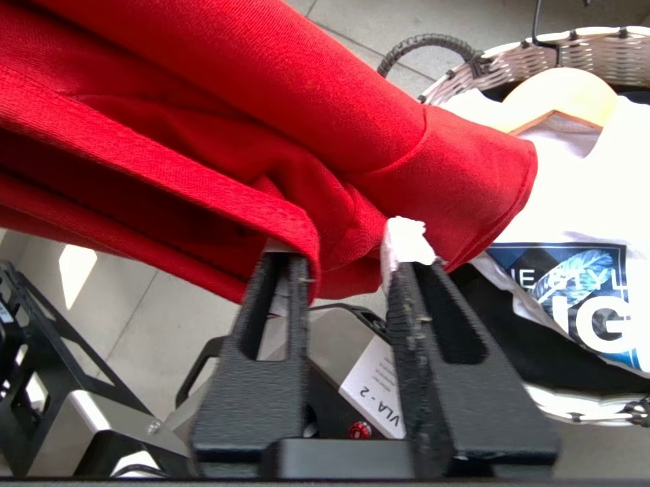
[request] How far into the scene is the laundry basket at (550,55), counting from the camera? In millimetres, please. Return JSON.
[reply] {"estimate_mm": 450}
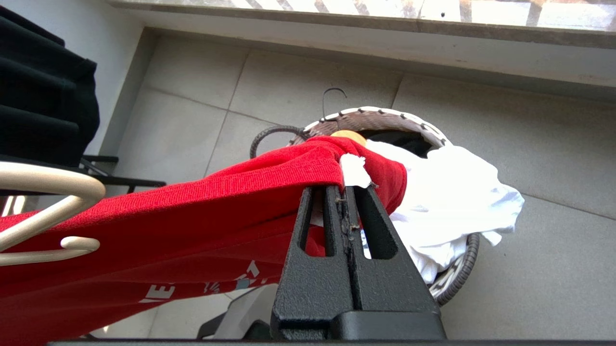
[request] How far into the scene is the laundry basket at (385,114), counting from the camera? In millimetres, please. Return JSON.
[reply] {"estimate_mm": 547}
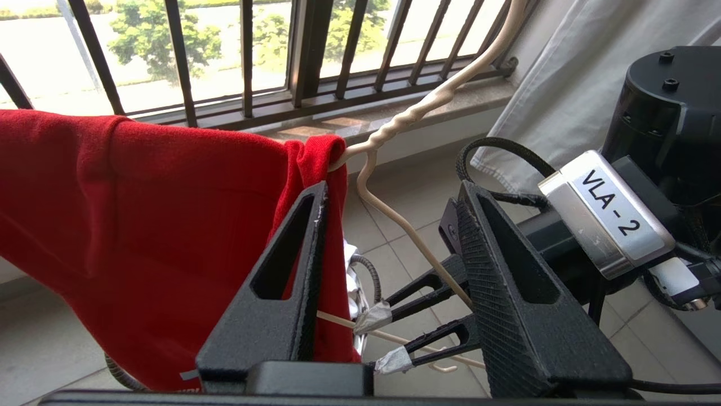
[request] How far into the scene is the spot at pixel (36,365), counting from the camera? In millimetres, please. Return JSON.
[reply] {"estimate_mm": 800}
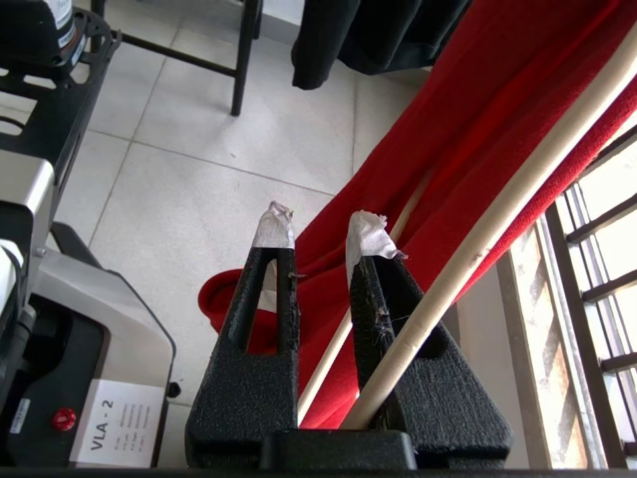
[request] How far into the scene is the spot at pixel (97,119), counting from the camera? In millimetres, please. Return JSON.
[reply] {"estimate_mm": 1107}
